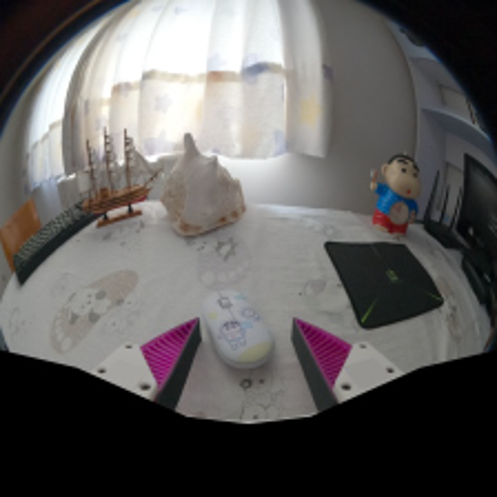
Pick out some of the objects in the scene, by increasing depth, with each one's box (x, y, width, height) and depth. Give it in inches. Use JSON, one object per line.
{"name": "white computer mouse", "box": [202, 291, 73, 77], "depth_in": 7.0}
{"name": "black mouse pad", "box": [324, 242, 120, 86], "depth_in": 10.6}
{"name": "large white seashell", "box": [160, 133, 86, 102], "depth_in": 13.4}
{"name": "wooden model sailing ship", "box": [78, 129, 82, 97], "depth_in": 13.9}
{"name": "cartoon boy figurine", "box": [371, 153, 51, 82], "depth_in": 15.2}

